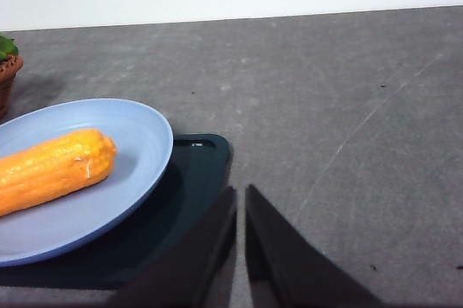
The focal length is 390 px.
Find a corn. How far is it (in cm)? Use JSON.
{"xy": [31, 176], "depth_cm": 29.2}
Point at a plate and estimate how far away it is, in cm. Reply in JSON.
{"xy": [142, 130], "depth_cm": 37.6}
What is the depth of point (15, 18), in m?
0.76
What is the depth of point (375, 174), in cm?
31.9
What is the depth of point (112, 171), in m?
0.34
